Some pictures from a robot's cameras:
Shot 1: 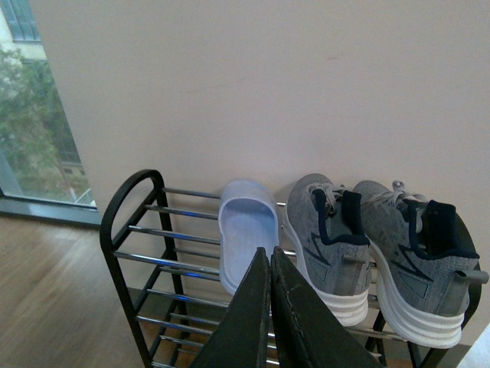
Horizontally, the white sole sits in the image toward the right.
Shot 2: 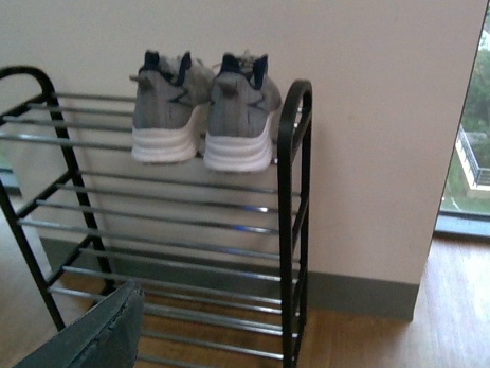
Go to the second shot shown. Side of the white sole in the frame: left.
